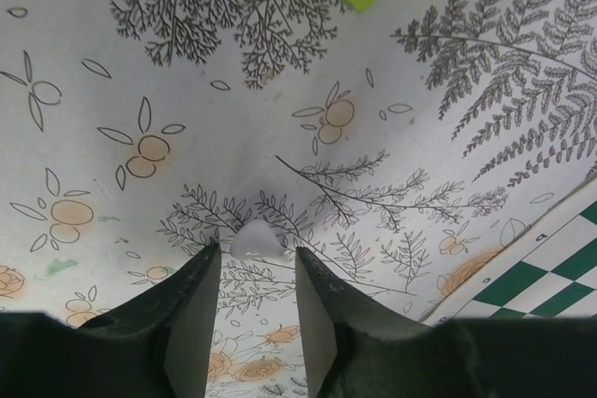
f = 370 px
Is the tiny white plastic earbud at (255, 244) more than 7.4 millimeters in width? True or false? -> True
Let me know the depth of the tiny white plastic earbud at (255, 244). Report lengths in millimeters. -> Roughly 151 millimeters
